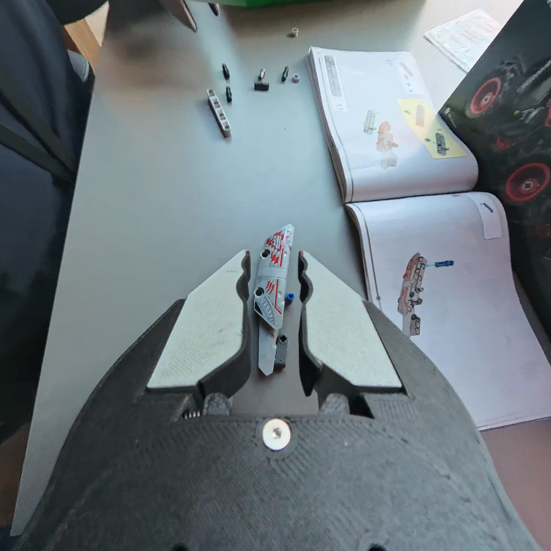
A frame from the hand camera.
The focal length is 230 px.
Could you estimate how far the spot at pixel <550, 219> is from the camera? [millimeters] approximately 171 millimeters
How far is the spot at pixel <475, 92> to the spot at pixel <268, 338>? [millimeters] approximately 282 millimeters
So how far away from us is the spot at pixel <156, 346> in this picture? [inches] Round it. approximately 3 inches
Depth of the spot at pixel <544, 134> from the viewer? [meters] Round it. approximately 0.17 meters
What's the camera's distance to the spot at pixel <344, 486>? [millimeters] approximately 43 millimeters
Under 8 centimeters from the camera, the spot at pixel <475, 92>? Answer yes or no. no
